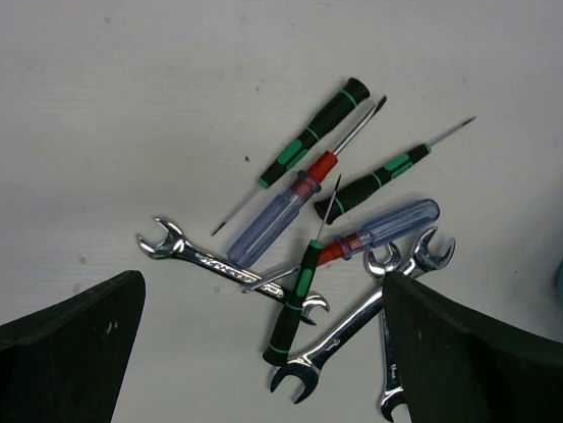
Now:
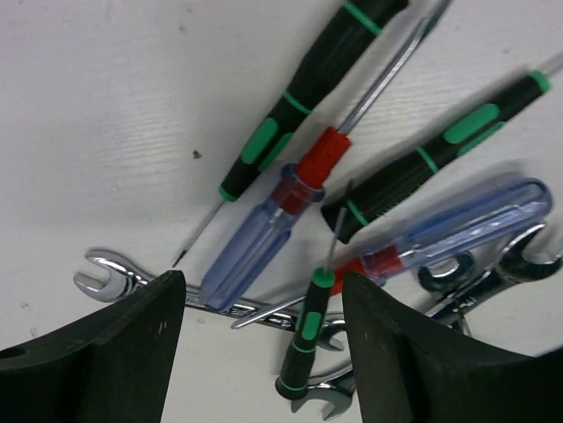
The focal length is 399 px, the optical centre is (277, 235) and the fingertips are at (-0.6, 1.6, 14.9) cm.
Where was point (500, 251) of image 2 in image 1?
[415, 244]
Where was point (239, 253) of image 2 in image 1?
[263, 224]
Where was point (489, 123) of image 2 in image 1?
[406, 161]
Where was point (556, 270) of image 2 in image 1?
[446, 263]
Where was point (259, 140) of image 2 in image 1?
[289, 151]
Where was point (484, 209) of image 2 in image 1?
[406, 213]
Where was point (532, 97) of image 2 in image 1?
[425, 153]
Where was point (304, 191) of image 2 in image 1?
[311, 184]
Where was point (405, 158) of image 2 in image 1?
[364, 176]
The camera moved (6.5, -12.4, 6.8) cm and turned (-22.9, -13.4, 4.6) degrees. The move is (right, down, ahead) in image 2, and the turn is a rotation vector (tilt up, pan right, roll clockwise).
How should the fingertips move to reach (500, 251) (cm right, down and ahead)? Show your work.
In image 1: (415, 244)
Lens distortion: small
Corrected for the turn = (415, 244) rotated by (22.9, 13.4, -4.6) degrees = (544, 48)
Shift in y = 48 − 251 = -203 px
Pixels from centre = 48 − 235 = -187 px
Depth = (focal length × move down − pixels from centre × move ahead) ÷ shift = (399 × (-12.4) − (-187) × 6.8) ÷ (-203) = (-4947.6 − (-1271.6)) ÷ (-203) = -3676 ÷ (-203) = 18.1 cm
Right of the camera = (x − centre x) × depth ÷ focal length = (500 − 277) × 18.1 ÷ 399 = 10.1 cm
Down from the camera = (y − centre y) × depth ÷ focal length = (251 − 235) × 18.1 ÷ 399 = 0.7 cm
From the fingertips = (right, down, depth) − fingertips = (10.1, 0.7, 18.1) − (-0.6, 1.6, 14.9) = (10.7, -0.9, 3.2) cm
Between the fingers? no
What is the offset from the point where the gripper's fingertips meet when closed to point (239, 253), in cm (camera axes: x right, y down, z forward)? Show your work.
In image 1: (263, 224)
Lens distortion: small
Corrected for the turn = (263, 224) rotated by (22.9, 13.4, -4.6) degrees = (354, 48)
Shift in y = 48 − 253 = -205 px
Pixels from centre = 48 − 235 = -187 px
Depth = (focal length × move down − pixels from centre × move ahead) ÷ shift = (399 × (-12.4) − (-187) × 6.8) ÷ (-205) = (-4947.6 − (-1271.6)) ÷ (-205) = -3676 ÷ (-205) = 17.9 cm
Right of the camera = (x − centre x) × depth ÷ focal length = (239 − 277) × 17.9 ÷ 399 = -1.7 cm
Down from the camera = (y − centre y) × depth ÷ focal length = (253 − 235) × 17.9 ÷ 399 = 0.8 cm
From the fingertips = (right, down, depth) − fingertips = (-1.7, 0.8, 17.9) − (-0.6, 1.6, 14.9) = (-1.1, -0.8, 3.0) cm
Between the fingers? no
